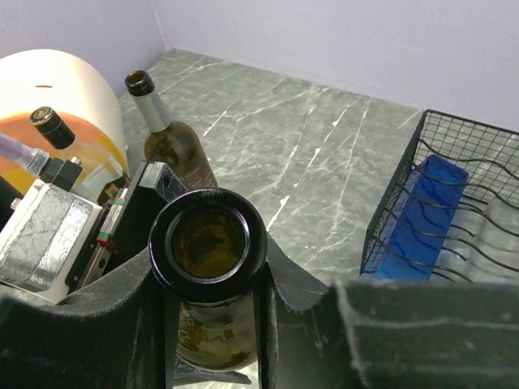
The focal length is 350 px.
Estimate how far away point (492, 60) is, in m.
0.517
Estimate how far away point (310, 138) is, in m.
0.656
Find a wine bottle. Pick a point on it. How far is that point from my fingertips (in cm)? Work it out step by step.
Where the fingertips would meet: at (220, 237), depth ≈ 14.9 cm
Wine bottle: at (171, 143), depth ≈ 43.2 cm
Forward = object depth − fingertip depth = 43.2 − 14.9 = 28.3 cm
Right of the fingertips ≈ -7.1 cm
Down from the fingertips ≈ -7.9 cm
Distance = √(forward² + right² + down²) = √(28.3² + (-7.1)² + (-7.9)²) = 30.2 cm
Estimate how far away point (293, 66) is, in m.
0.747
